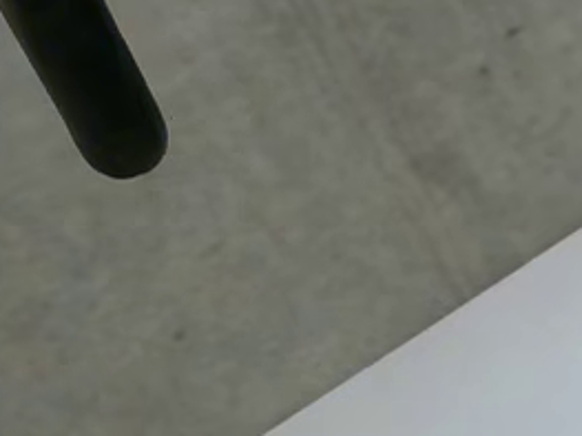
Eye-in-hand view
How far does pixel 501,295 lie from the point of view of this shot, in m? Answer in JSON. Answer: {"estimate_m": 0.651}
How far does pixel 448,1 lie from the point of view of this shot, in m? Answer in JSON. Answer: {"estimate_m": 0.672}
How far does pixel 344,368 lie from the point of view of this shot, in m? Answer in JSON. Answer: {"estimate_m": 0.683}
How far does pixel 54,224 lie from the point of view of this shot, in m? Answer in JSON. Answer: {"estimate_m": 0.648}
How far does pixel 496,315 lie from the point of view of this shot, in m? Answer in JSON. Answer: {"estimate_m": 0.622}
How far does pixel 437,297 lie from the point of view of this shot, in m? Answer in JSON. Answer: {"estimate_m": 0.689}
